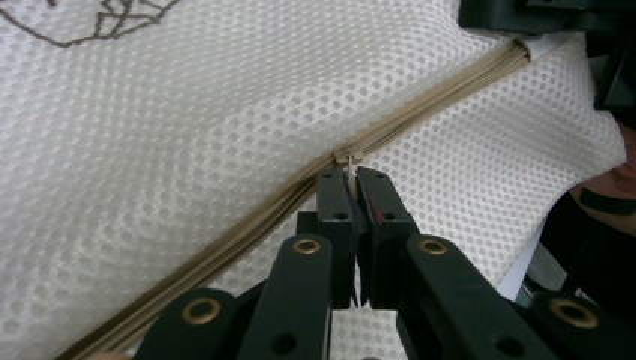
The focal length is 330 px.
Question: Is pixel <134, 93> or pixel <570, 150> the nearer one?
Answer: pixel <134, 93>

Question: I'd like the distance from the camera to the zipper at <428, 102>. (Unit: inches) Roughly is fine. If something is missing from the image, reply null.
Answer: 5 in

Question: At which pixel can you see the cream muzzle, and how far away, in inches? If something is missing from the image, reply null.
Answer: null

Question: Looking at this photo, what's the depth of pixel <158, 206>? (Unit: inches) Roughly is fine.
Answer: 4 in

